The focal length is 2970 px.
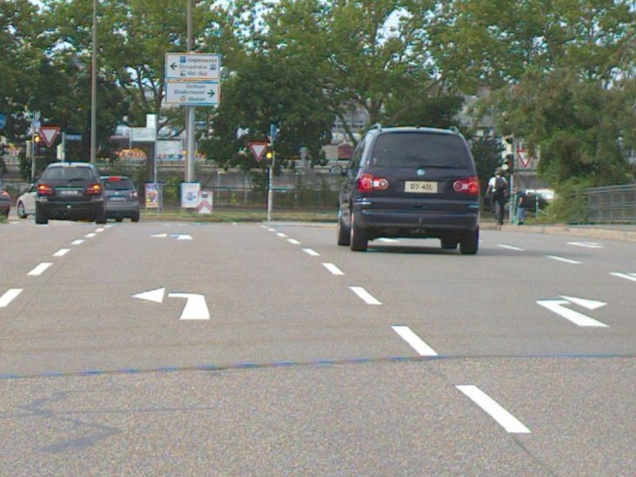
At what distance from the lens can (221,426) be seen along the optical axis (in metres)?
15.7

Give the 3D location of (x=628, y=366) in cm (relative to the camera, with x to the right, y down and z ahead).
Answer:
(208, 85, 1999)

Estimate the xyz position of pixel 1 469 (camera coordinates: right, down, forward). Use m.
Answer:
(-1.47, 1.06, 13.73)

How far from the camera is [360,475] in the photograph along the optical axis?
13.6 meters

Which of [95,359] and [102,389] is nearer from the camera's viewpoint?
[102,389]

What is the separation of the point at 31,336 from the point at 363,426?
22.3 ft

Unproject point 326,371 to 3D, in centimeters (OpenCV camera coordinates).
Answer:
(5, 86, 1929)

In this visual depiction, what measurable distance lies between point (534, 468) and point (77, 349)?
756cm

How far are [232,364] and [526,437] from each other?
4715 millimetres

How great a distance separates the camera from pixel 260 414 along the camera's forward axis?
16284mm

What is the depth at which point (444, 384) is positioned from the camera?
60.7ft

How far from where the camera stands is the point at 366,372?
19.3m

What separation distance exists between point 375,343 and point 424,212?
17955 millimetres

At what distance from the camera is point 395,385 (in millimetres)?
18173

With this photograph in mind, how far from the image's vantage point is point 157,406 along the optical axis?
1683 centimetres

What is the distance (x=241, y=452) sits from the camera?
1453 cm

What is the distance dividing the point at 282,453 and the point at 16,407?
107 inches

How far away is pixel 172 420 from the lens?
16.1 meters

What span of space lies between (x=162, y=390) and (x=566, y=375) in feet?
9.48
